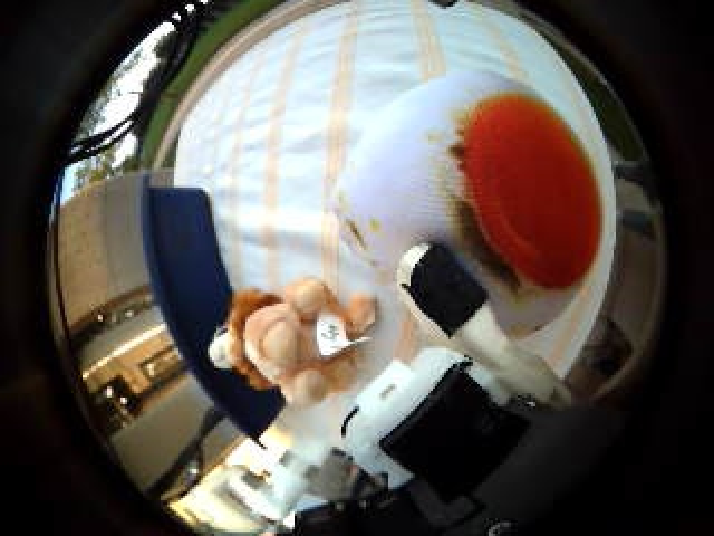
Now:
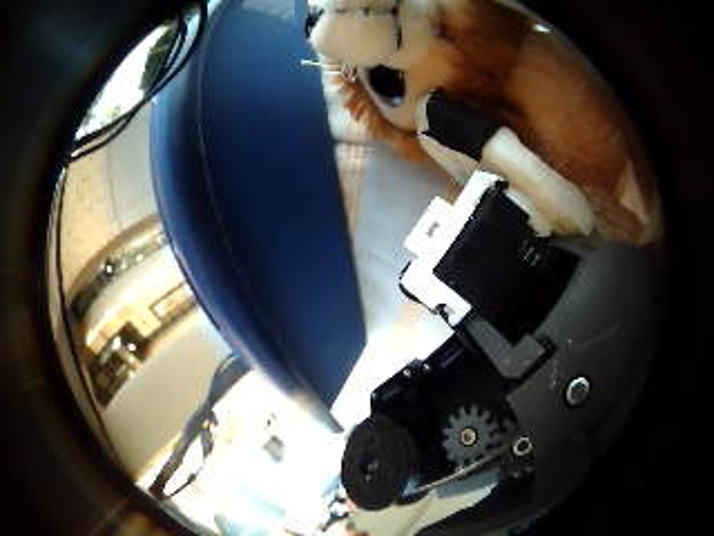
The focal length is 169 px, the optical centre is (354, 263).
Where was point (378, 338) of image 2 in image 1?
[292, 401]
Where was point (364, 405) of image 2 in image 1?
[317, 452]
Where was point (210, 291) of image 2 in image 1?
[200, 380]
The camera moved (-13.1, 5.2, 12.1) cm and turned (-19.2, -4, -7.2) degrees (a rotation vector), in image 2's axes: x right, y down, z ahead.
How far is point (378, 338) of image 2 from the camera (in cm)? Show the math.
In image 1: (292, 401)
Lens distortion: too large to triangulate
Depth by eye ≈ 16.6 cm
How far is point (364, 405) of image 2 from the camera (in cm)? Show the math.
In image 1: (317, 452)
Lens distortion: too large to triangulate
Depth by eye ≈ 26.3 cm
